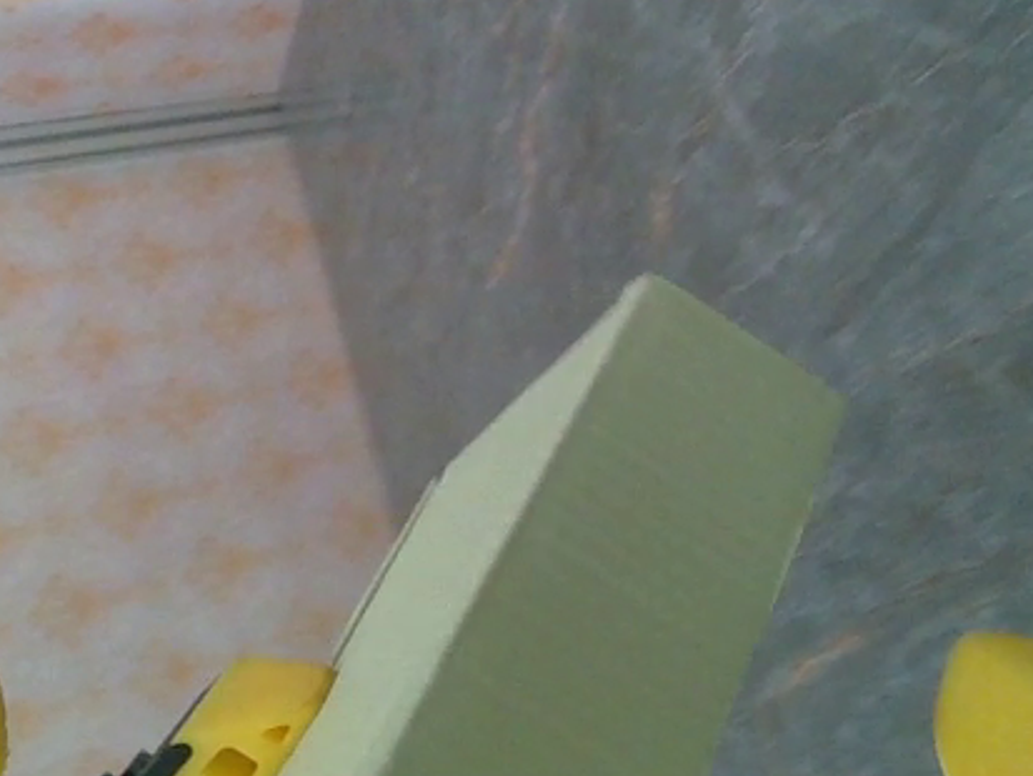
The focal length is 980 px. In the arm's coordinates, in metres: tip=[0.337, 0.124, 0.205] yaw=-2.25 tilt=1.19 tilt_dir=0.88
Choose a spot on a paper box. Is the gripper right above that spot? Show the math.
Paper box: at (498, 767)
Spot straight below the gripper: right of the picture
Gap right in the picture ≈ -0.017 m
Gap up in the picture ≈ -0.036 m
Picture right, in the arm's axes = (cos(yaw), sin(yaw)) = (cos(-2.25), sin(-2.25)) = (-0.628, -0.778)
Picture up, in the arm's axes = (-sin(yaw), cos(yaw)) = (0.778, -0.628)
Move = gap right * picture right + gap up * picture up = -0.017 * (-0.628, -0.778) + (-0.036) * (0.778, -0.628) = (-0.017, 0.036) m
Target = tip + move = (0.337, 0.124) + (-0.017, 0.036) = (0.320, 0.160) m
Length of the move = sqrt((-0.017)^2 + 0.036^2) = 0.040 m
Lined up (within 0.02 m)? 0.040 >= 0.02, so no
